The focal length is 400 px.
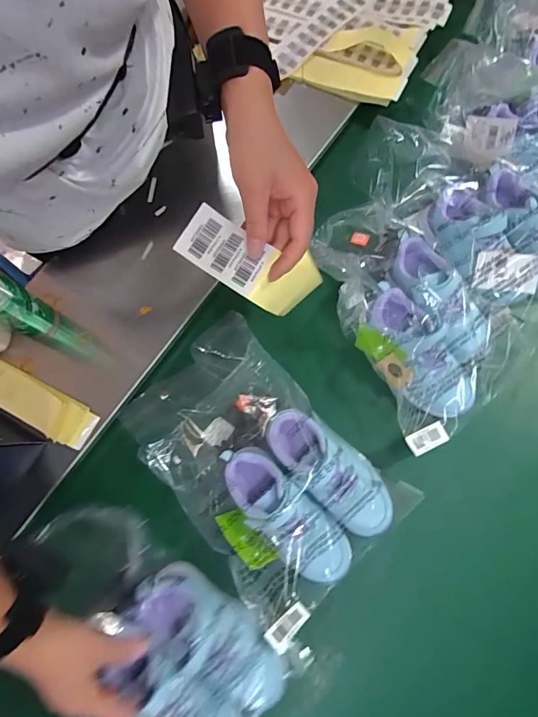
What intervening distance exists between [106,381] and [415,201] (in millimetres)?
618

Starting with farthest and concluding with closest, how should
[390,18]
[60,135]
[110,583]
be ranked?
[390,18] > [110,583] > [60,135]

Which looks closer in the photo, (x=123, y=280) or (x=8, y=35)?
(x=8, y=35)

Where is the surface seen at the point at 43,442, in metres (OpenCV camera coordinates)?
(-0.304, 0.113, 0.541)

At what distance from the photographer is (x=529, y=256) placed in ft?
1.709

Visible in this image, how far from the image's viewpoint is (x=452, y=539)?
52.1 centimetres

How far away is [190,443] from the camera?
0.522 metres

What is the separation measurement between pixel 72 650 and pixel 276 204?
1.510 ft

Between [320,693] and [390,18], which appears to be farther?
[390,18]

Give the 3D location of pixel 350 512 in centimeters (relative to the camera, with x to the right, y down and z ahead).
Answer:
(9.5, 18.0, 46.7)

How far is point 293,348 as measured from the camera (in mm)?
579

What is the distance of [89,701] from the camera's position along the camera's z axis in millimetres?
390

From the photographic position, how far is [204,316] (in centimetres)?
58.1

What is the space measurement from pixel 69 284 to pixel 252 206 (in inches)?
19.63

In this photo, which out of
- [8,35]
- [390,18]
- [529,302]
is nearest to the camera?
[8,35]

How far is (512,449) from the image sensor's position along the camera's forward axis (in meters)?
0.534

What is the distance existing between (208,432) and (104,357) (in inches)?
12.93

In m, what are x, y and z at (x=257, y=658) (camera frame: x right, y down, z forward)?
(-0.012, 0.334, 0.446)

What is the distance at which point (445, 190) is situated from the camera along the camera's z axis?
1.833 feet

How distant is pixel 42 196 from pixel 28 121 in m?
0.218

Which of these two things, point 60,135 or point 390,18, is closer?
point 60,135

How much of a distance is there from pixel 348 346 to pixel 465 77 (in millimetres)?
448

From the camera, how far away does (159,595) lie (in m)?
0.453
